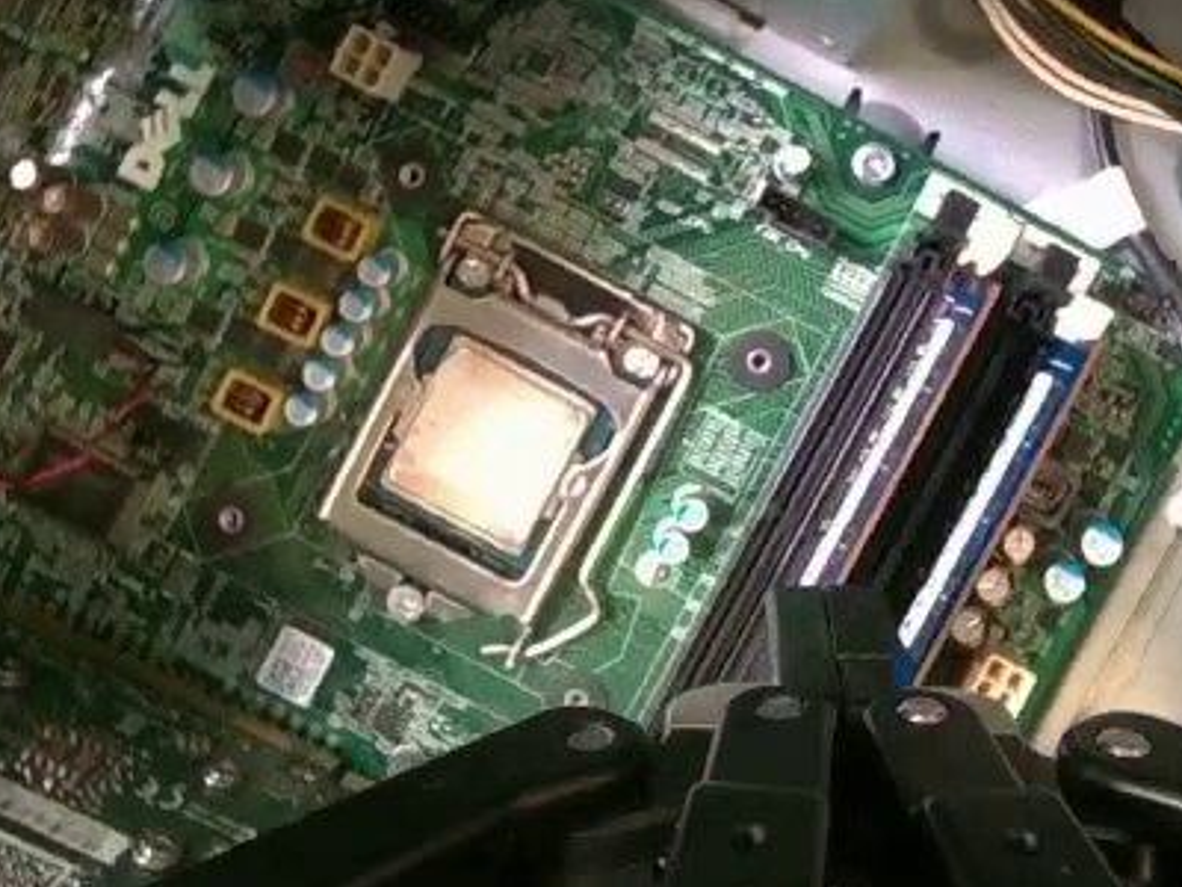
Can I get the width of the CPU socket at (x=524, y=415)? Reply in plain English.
Probably around 5.0 cm.
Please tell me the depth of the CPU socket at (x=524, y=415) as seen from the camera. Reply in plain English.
21.8 cm, roughly.
